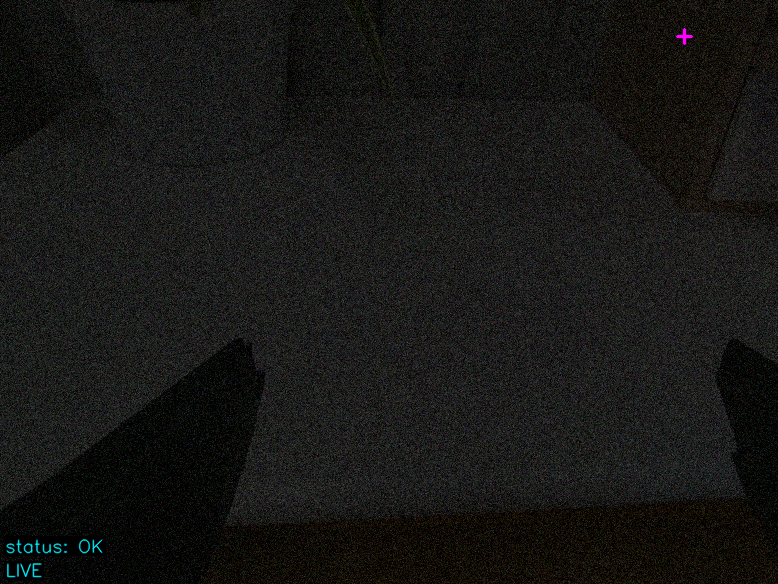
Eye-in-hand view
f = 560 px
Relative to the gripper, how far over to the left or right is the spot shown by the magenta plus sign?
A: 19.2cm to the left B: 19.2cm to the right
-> B
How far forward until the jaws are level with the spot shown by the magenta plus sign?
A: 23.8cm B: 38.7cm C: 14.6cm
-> B
